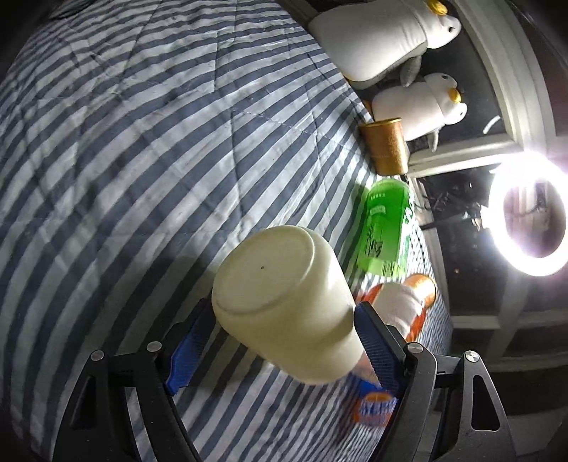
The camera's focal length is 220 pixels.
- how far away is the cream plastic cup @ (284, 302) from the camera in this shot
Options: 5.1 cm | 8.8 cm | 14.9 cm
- 8.8 cm
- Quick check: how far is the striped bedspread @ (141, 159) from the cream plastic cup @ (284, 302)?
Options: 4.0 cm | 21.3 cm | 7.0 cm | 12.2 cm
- 12.2 cm
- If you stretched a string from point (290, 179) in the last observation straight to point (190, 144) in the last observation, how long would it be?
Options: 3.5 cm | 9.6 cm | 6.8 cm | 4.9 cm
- 9.6 cm
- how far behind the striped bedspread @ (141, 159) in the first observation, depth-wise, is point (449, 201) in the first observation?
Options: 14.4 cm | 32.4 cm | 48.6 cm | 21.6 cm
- 32.4 cm
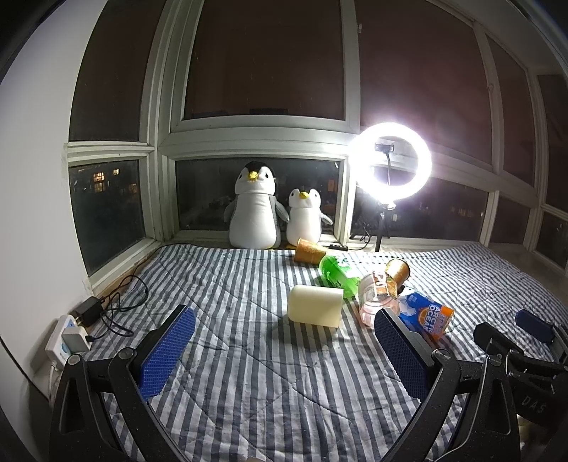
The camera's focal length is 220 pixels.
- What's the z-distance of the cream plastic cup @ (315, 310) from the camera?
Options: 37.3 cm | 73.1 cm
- 37.3 cm
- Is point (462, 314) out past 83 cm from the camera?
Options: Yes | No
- No
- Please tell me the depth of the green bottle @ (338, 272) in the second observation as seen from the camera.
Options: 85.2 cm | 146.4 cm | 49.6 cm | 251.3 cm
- 49.6 cm
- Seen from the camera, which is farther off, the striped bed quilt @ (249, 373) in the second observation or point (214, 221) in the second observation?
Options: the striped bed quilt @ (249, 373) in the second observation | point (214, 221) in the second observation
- point (214, 221) in the second observation
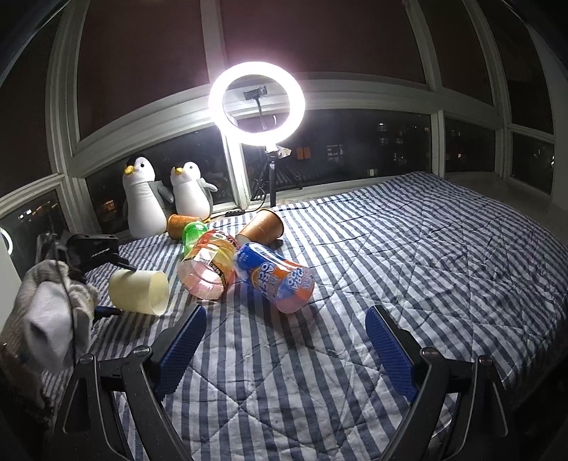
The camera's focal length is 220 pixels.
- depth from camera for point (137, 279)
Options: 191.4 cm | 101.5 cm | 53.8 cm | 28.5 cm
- 28.5 cm
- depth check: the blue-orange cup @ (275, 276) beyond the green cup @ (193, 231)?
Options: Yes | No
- No
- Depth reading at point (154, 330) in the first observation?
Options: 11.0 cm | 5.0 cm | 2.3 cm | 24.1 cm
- 11.0 cm
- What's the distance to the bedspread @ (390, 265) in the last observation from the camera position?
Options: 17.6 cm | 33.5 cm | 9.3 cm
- 33.5 cm
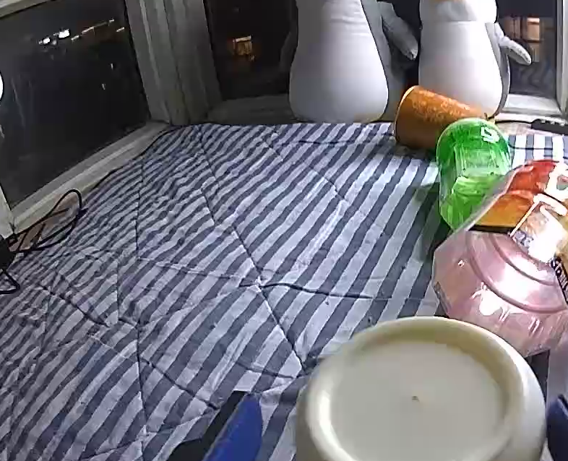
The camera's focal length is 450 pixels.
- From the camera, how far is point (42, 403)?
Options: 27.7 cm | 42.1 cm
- 27.7 cm
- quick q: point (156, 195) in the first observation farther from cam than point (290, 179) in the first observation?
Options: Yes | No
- No
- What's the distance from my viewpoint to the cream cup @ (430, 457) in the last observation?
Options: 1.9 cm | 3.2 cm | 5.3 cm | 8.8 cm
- 8.8 cm
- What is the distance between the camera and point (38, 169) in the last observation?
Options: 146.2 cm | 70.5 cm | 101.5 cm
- 70.5 cm
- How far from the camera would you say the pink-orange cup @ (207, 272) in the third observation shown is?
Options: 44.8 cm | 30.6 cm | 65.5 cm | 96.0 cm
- 30.6 cm
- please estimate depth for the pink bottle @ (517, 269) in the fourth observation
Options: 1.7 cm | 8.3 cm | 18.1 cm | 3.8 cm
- 18.1 cm
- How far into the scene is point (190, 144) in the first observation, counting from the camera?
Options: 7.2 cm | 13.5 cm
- 13.5 cm
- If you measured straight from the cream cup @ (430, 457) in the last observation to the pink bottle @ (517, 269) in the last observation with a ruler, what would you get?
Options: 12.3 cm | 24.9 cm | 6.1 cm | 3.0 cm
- 12.3 cm
